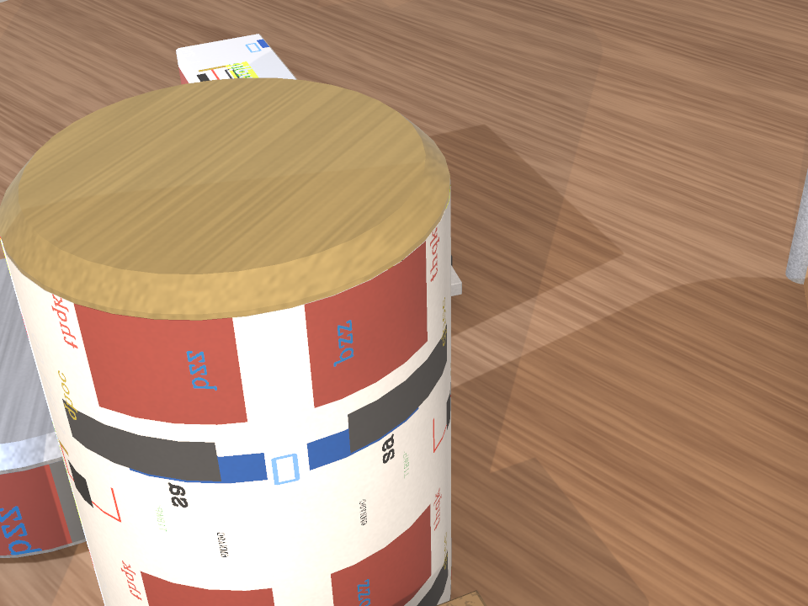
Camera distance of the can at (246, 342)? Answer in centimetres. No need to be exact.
Approximately 16 centimeters.
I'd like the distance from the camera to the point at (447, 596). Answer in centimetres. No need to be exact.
Depth: 23 centimeters.
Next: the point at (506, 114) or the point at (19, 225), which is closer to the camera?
The point at (19, 225), it seems.
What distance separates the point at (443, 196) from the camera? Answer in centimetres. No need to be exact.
Looks like 18 centimeters.
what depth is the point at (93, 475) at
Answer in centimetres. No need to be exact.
About 18 centimeters from the camera.
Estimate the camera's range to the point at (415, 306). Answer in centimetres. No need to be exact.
It's roughly 17 centimeters from the lens.
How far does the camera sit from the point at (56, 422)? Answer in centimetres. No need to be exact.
19 centimeters, roughly.
